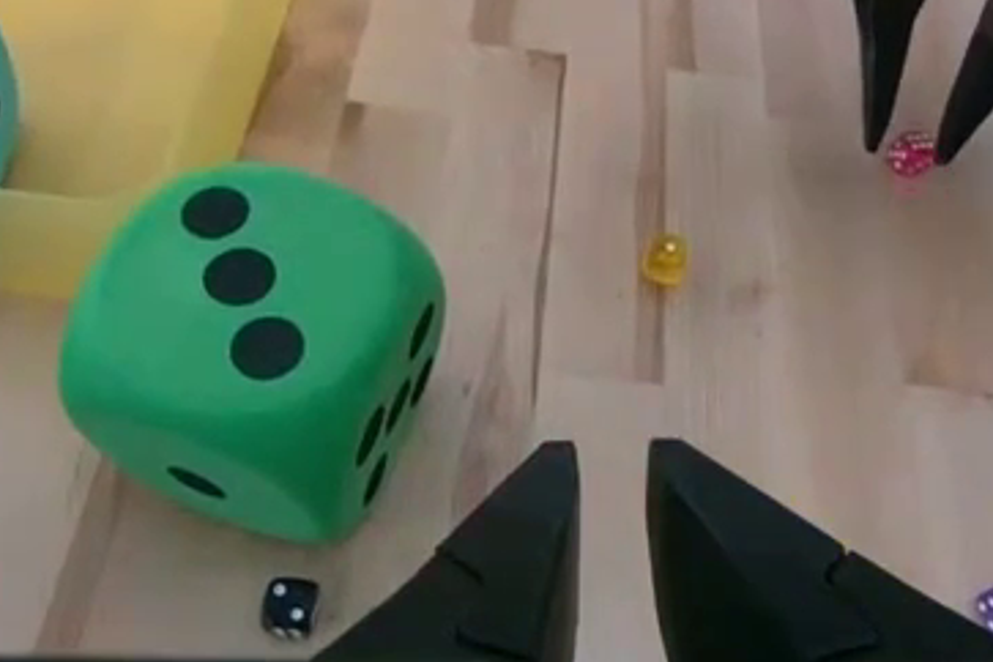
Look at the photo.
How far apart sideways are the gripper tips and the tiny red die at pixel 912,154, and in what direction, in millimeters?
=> 144 mm to the right, approximately.
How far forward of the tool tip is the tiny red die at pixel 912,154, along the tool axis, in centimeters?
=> Around 26.9 cm to go.
